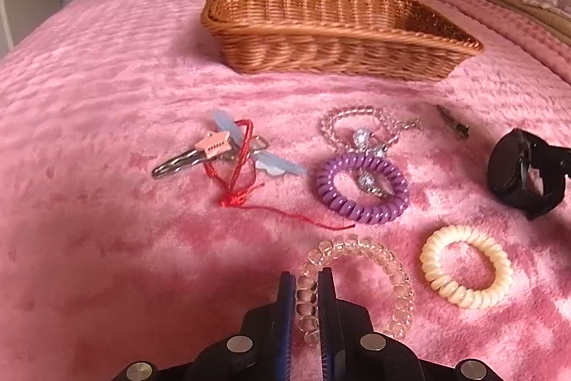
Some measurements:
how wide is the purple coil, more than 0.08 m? No.
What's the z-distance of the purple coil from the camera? 0.175 m.
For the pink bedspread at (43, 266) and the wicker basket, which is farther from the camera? The wicker basket.
